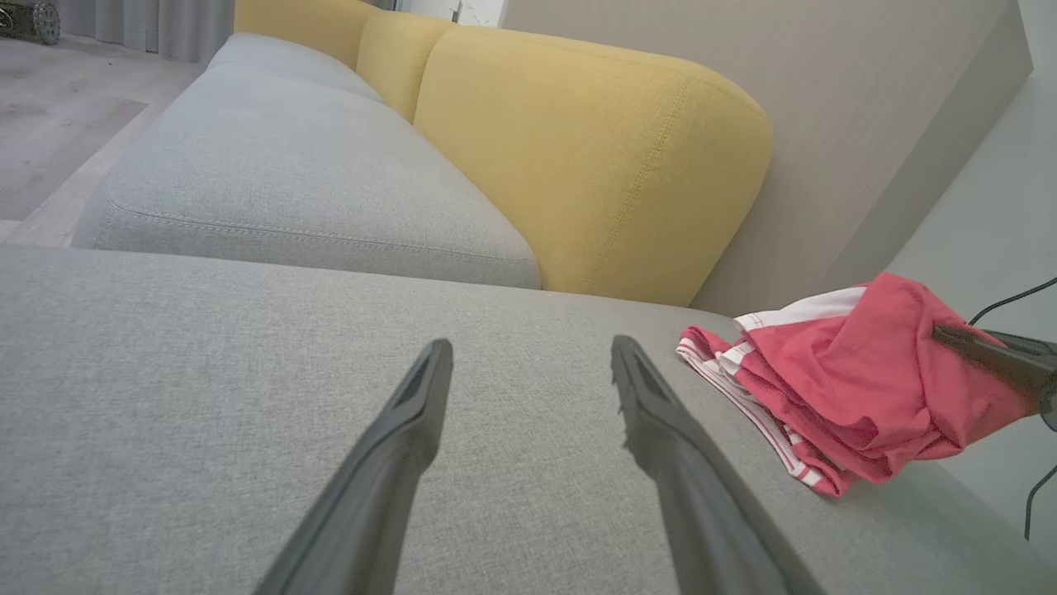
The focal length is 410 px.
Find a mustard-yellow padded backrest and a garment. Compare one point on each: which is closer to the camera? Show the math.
Mustard-yellow padded backrest: at (401, 34), depth ≈ 154.0 cm
Garment: at (864, 399), depth ≈ 30.4 cm
Compare the depths: 30.4 < 154.0
Closer to the camera: garment
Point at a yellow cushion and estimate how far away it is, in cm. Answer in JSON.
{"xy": [607, 139], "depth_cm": 60.9}
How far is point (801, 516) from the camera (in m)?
0.256
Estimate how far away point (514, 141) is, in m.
0.816
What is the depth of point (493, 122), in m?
0.900
